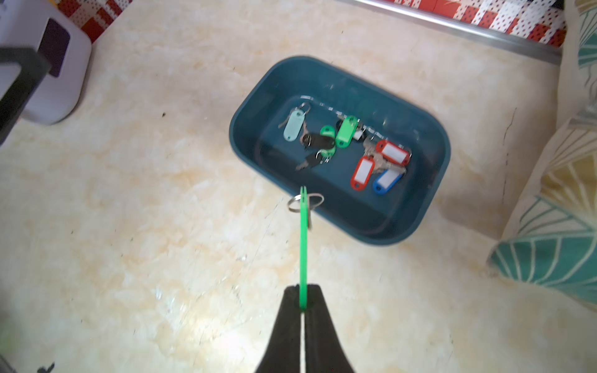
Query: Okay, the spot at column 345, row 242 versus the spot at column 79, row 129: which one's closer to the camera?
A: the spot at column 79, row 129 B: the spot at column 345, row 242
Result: B
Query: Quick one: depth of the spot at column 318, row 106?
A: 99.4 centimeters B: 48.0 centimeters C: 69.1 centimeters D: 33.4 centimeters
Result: D
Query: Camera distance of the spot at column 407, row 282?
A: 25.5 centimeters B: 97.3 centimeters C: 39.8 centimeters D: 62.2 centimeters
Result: A
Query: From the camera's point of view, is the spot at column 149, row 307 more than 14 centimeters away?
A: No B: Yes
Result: B
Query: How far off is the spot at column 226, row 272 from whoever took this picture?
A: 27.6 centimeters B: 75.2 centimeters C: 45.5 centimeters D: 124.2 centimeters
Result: A
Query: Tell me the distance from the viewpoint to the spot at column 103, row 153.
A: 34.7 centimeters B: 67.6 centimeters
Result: A
